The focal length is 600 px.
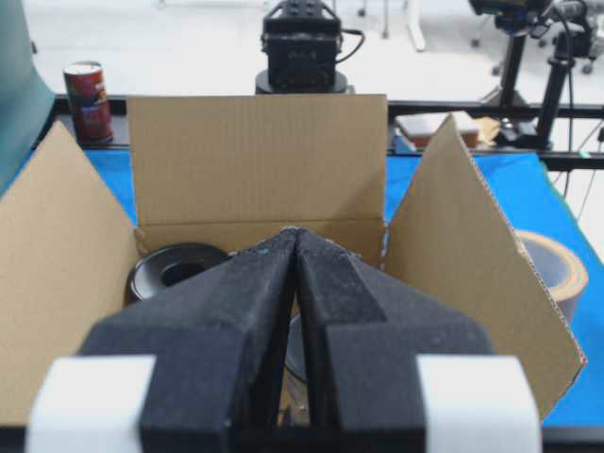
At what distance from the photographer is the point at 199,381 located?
65mm

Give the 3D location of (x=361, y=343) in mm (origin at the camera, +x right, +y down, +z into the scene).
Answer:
(8, 14, 71)

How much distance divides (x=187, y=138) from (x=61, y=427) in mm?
365

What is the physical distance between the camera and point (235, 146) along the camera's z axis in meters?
0.420

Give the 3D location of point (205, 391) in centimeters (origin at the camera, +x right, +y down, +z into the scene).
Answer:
(-0.9, 1.8, 6.4)

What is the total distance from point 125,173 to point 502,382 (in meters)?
0.675

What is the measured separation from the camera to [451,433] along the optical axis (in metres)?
0.061

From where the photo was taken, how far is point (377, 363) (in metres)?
0.068

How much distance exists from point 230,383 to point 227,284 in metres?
0.031

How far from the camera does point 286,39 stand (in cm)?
56.6

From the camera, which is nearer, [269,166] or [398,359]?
[398,359]

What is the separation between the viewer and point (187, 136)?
0.414 meters

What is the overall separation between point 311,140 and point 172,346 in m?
0.361

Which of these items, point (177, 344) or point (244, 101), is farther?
point (244, 101)

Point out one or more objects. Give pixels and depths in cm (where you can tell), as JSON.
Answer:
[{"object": "red can", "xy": [90, 101]}, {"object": "box", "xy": [254, 160], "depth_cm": 42.7}]

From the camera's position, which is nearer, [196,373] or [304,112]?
[196,373]

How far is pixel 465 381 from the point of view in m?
0.065

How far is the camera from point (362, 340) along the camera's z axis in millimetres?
71
